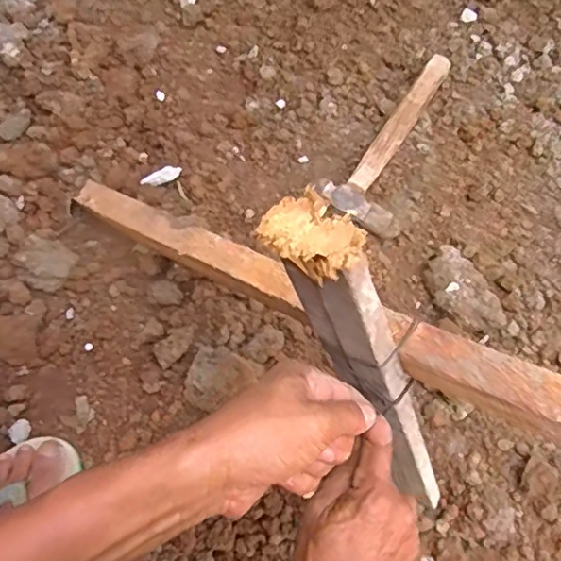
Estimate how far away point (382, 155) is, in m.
0.776
